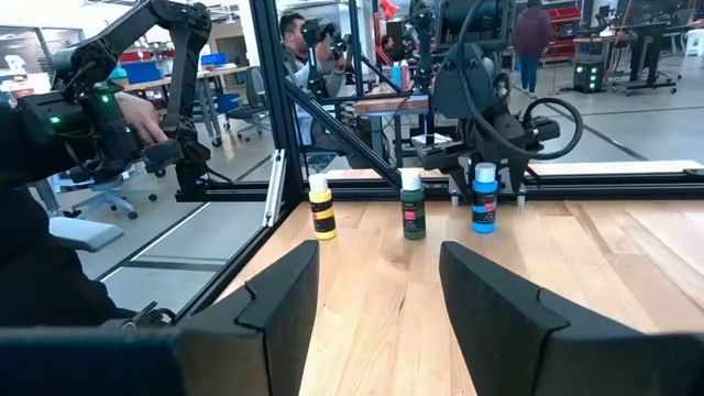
Query: How far do I shift left or right to line up with the green bottle near (411, 193)?
A) 7.5 centimeters right
B) 7.5 centimeters left
Result: A
Query: Quick one: is the yellow bottle near (321, 194) leftward of the tool tip?
A) Yes
B) No
Result: A
Query: How far forward is the yellow bottle near (321, 194), measured from the fingertips along where the gripper points?
A) 100.4 centimeters
B) 25.6 centimeters
C) 40.4 centimeters
D) 63.7 centimeters
Result: C
Query: Project the fingertip-to-green bottle near (411, 193) vector onto the approach axis: how long is it?
A) 18.5 centimeters
B) 37.6 centimeters
Result: B
